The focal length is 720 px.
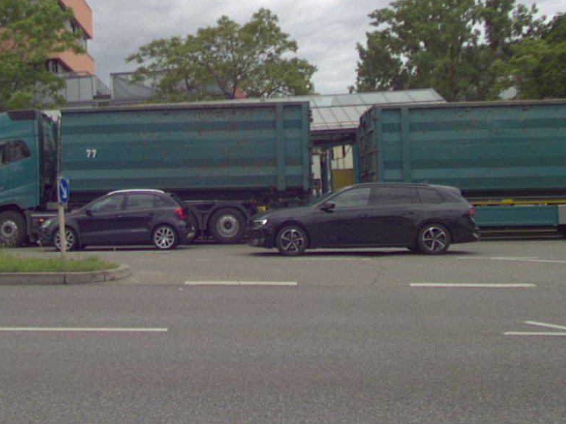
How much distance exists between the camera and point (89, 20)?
5365 centimetres

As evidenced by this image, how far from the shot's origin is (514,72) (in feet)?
191

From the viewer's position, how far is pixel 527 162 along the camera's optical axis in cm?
2040

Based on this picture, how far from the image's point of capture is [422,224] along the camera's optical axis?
48.1ft

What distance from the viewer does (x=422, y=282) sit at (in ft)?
32.8

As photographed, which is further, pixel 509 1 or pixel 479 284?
pixel 509 1

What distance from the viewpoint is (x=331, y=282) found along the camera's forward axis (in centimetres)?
1009

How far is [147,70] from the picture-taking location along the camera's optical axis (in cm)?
3451

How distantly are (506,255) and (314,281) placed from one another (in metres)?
5.53

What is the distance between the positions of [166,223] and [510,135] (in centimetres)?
953

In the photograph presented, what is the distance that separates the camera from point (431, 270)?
1157cm

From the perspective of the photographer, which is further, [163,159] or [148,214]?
[163,159]

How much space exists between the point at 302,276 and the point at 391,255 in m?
4.11

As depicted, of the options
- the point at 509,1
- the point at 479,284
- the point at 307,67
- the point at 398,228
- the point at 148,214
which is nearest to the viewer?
the point at 479,284

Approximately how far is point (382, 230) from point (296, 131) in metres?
6.21

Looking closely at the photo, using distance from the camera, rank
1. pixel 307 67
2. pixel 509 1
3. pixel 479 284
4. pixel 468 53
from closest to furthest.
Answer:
pixel 479 284, pixel 307 67, pixel 509 1, pixel 468 53

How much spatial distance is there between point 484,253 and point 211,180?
8039 mm

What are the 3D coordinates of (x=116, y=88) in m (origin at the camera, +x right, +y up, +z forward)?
(-9.82, 7.04, 41.54)

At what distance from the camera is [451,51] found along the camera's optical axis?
68373mm

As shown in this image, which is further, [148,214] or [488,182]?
[488,182]

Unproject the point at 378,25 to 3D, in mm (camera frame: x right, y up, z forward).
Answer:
(9144, 17820, 72243)

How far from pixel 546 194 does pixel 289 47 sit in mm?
16685

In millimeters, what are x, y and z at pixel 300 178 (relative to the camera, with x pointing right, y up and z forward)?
(415, 897, 20124)
